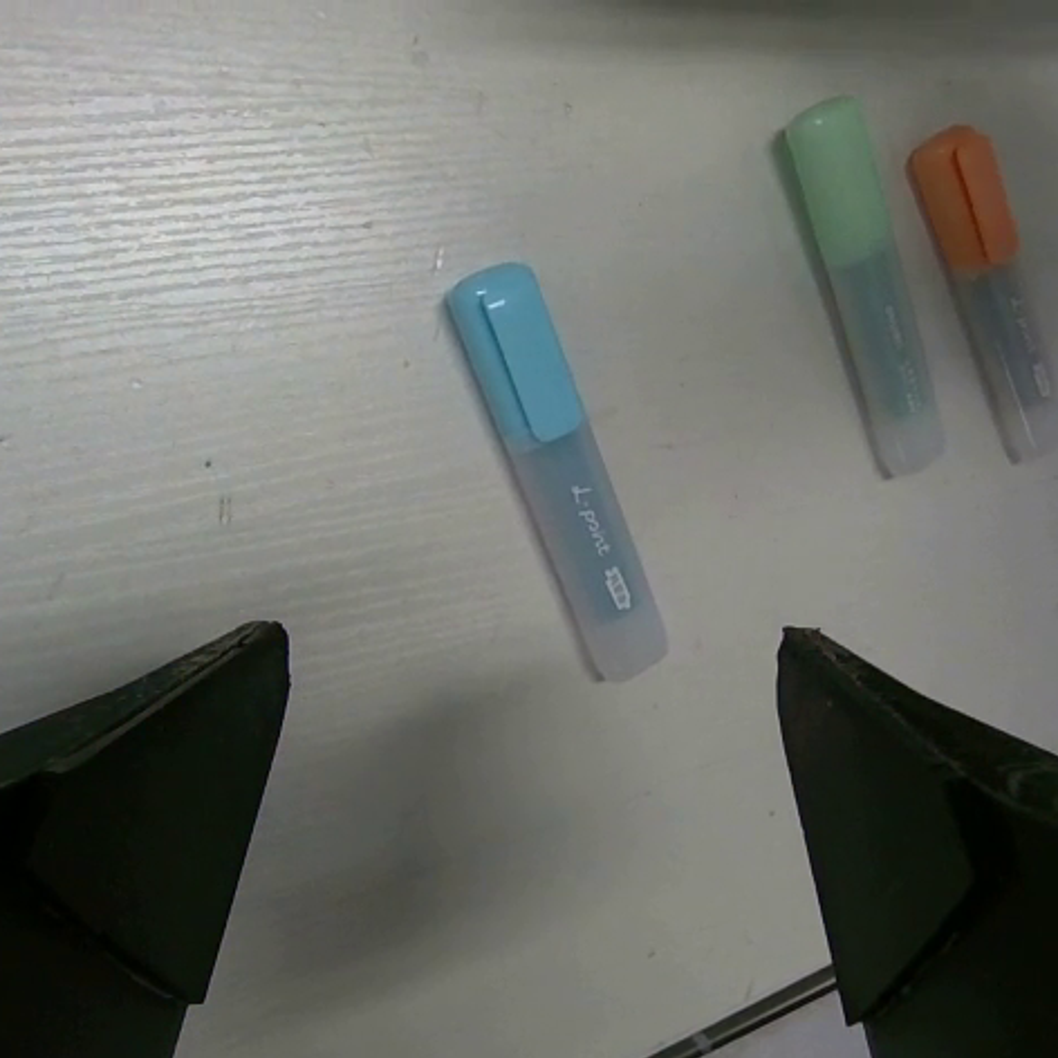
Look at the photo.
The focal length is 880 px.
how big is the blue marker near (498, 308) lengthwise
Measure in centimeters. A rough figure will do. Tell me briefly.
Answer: I make the blue marker near (498, 308) about 12 centimetres.
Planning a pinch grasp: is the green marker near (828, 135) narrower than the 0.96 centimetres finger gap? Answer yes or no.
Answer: no
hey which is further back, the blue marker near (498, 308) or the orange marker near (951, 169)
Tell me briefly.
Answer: That's the orange marker.
